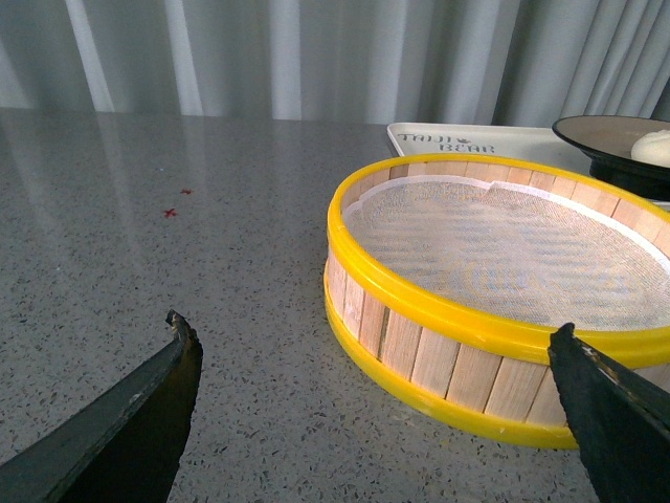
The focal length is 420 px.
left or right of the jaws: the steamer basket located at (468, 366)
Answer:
right
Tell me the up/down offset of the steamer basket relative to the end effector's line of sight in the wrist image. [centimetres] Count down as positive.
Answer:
+6.4
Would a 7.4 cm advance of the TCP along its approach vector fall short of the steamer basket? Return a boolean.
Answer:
false
